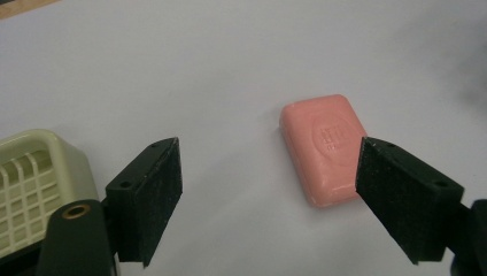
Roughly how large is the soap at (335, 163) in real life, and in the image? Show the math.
Physical span ~ 7.5 cm
Edge pixels: (311, 99), (349, 200)
Span in pixels = sqrt((349 - 311)**2 + (200 - 99)**2) = 108 px
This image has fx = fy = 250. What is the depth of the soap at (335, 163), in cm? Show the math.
Distance from the camera = focal length * physical span / span in pixels = 250 * 7.5 / 108 = 17.4 cm
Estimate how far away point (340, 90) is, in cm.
22.7
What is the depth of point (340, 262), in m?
0.157
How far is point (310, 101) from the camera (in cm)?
18.6
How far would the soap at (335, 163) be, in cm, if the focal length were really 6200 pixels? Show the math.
Distance from the camera = focal length * physical span / span in pixels = 6200 * 7.5 / 108 = 430.6 cm
